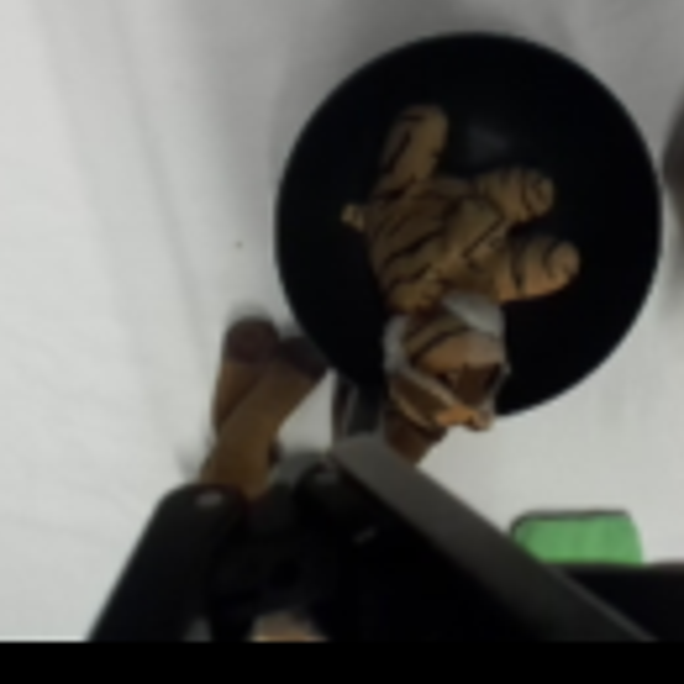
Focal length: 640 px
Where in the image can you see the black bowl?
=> column 586, row 155
